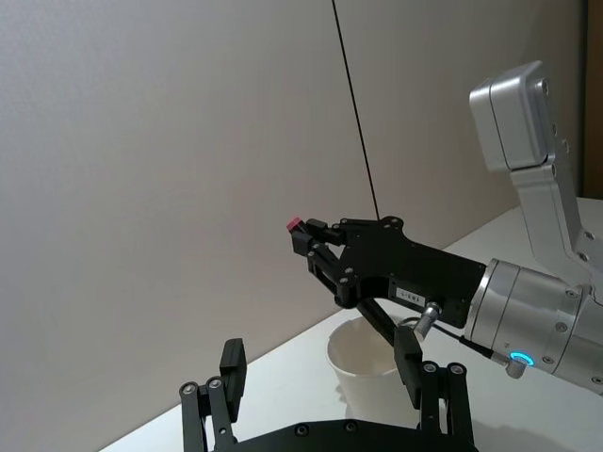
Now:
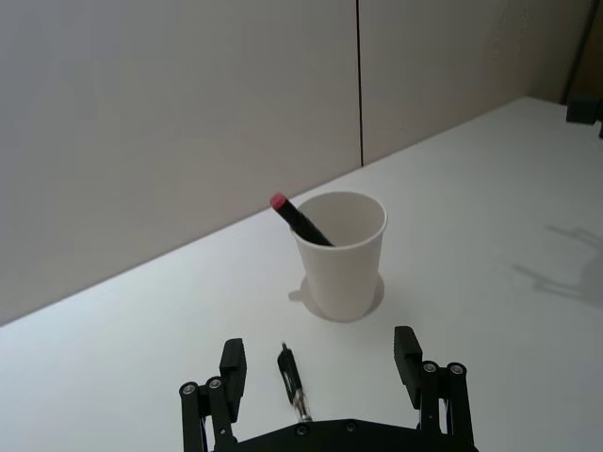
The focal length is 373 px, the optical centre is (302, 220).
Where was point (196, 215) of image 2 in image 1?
[229, 320]
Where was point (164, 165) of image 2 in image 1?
[198, 277]
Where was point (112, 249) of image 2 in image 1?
[152, 360]
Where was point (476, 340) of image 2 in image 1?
[524, 438]
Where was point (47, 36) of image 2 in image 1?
[103, 181]
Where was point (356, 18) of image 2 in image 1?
[361, 131]
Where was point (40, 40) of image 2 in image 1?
[97, 185]
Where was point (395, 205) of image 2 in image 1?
hidden
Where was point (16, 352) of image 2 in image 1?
out of view
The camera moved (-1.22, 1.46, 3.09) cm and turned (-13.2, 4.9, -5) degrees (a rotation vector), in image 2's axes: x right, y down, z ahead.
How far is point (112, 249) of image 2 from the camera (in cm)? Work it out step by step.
Match in image 1: (152, 360)
Lens distortion: small
With the camera's turn undone = (152, 360) rotated by (13.2, -4.9, 5) degrees = (115, 257)
Parallax in y = 257 - 249 = 8 px, too small to triangulate
Depth by eye ≈ 44.6 cm
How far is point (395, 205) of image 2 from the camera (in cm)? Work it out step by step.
Match in image 1: hidden, so can't triangulate
Depth by eye ≈ 53.9 cm
